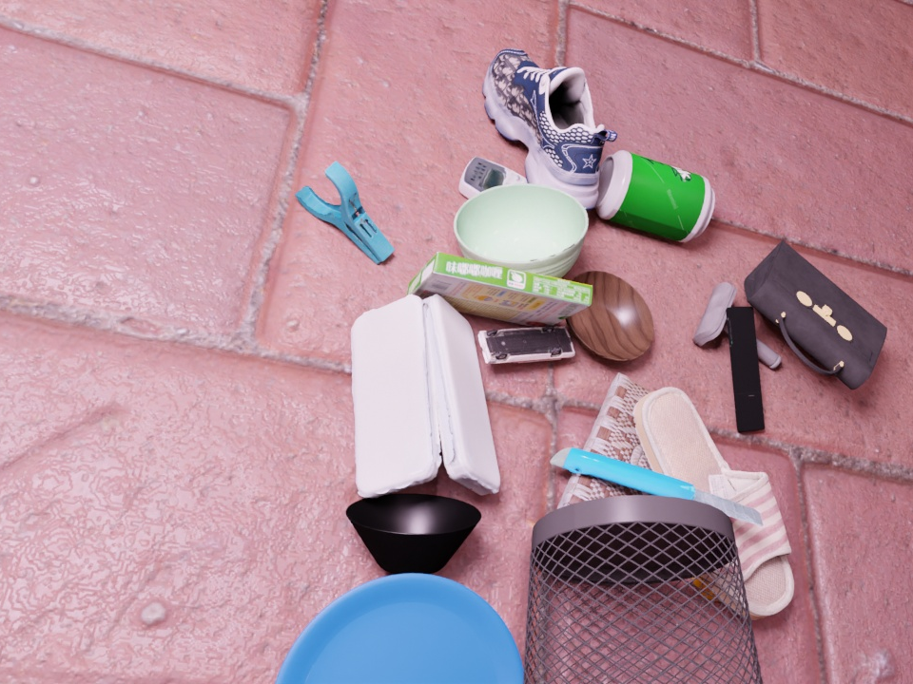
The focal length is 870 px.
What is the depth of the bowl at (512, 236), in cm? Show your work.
Edge pixels: (455, 215), (583, 244)
True span across the line of sight ≈ 14.9 cm
Apparent span = √((583 - 455)² + (244 - 215)²) = 131 px
Depth = focal length × true span / apparent span = 870 × 14.9 / 131 = 99.0 cm
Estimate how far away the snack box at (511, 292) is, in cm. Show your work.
Edge pixels: (416, 275), (582, 310)
True span across the line of sight ≈ 18.1 cm
Apparent span = √((582 - 416)² + (310 - 275)²) = 170 px
Depth = focal length × true span / apparent span = 870 × 18.1 / 170 = 92.6 cm
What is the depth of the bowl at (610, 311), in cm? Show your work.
Edge pixels: (610, 273), (610, 360)
True span across the line of sight ≈ 10.2 cm
Apparent span = 360 - 273 = 87 px
Depth = focal length × true span / apparent span = 870 × 10.2 / 87 = 102.0 cm
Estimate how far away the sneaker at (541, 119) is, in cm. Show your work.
Edge pixels: (483, 94), (617, 135)
True span across the line of sight ≈ 17.2 cm
Apparent span = √((617 - 483)² + (135 - 94)²) = 140 px
Depth = focal length × true span / apparent span = 870 × 17.2 / 140 = 106.9 cm
